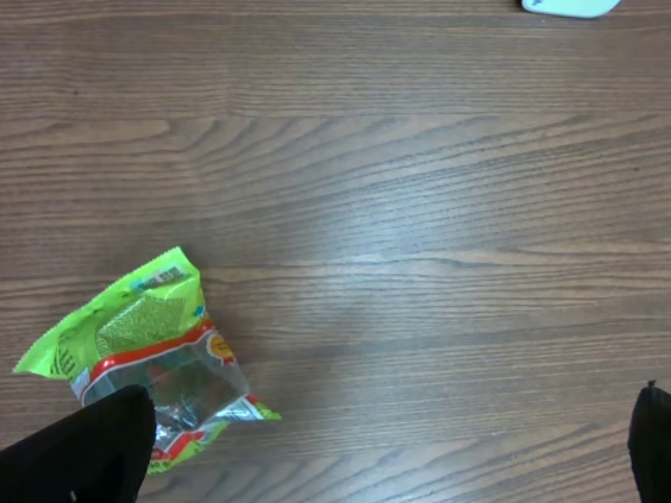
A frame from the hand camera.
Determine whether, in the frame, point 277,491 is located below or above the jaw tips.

below

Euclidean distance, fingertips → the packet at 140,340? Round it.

0.27 metres

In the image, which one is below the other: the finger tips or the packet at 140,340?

the finger tips

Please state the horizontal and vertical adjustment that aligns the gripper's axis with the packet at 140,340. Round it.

0.17 metres left, 0.12 metres down

